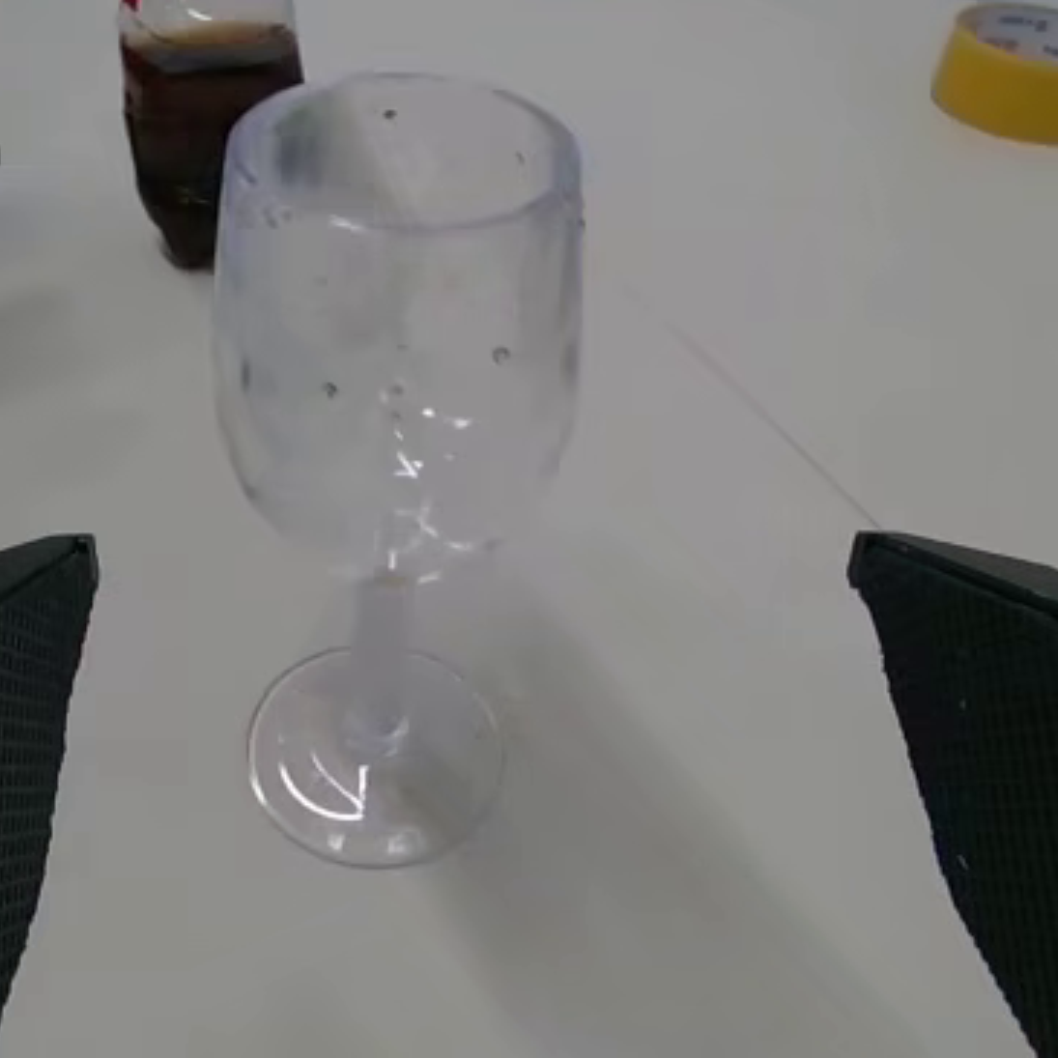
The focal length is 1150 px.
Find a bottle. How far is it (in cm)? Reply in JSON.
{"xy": [210, 13], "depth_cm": 40.7}
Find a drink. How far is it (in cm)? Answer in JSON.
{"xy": [189, 85], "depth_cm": 41.3}
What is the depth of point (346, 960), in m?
0.259
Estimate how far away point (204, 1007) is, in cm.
25.0
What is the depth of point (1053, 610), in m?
0.077
